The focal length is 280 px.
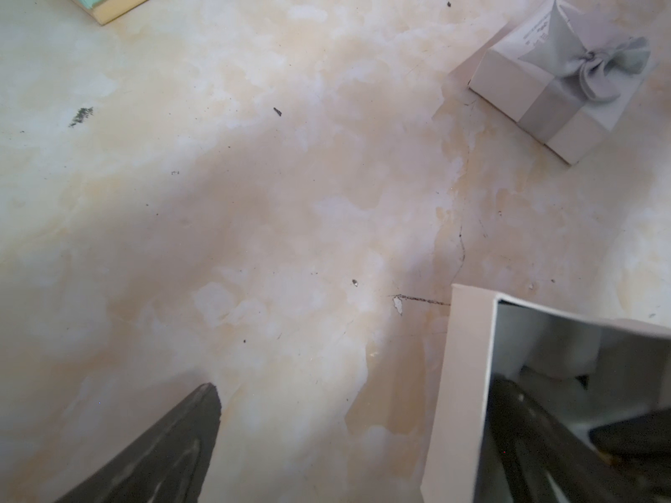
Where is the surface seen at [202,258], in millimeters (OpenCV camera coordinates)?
(-58, 3, 128)

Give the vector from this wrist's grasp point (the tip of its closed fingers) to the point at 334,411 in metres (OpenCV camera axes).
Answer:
(-0.006, 0.011, 0.014)

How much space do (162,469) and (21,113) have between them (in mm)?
177

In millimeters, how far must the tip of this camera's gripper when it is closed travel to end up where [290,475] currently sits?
36

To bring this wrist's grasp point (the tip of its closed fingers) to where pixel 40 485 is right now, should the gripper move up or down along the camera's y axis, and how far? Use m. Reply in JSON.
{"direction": "down", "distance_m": 0.025}

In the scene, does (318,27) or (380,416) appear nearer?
(380,416)

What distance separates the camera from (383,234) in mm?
135

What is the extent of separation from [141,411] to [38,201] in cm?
10.0

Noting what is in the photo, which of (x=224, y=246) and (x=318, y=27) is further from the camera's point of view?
(x=318, y=27)

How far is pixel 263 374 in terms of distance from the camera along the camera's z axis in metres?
0.115

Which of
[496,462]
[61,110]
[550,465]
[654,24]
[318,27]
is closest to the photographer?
[550,465]

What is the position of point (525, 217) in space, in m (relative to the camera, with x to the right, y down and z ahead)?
(0.100, -0.017, 0.142)

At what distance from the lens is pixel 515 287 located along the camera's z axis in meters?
0.130

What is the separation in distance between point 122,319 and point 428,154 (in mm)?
159

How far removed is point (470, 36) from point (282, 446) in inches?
9.76

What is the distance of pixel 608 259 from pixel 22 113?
30.4 cm

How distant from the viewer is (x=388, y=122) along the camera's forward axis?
6.18 inches

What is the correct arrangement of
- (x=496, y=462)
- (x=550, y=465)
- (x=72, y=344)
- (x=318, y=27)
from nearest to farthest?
1. (x=550, y=465)
2. (x=496, y=462)
3. (x=72, y=344)
4. (x=318, y=27)

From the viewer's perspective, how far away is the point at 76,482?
10.3cm

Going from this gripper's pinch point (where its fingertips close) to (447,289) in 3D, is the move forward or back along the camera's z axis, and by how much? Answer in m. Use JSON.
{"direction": "forward", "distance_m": 0.031}

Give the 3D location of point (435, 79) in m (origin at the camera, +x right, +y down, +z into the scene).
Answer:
(0.063, -0.102, 0.170)

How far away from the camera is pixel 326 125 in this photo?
0.154 m

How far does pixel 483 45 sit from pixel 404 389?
0.210 m

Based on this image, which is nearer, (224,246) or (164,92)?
(224,246)

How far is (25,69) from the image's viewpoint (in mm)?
156

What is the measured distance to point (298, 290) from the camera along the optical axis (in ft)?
0.411

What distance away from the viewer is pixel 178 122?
5.90 inches
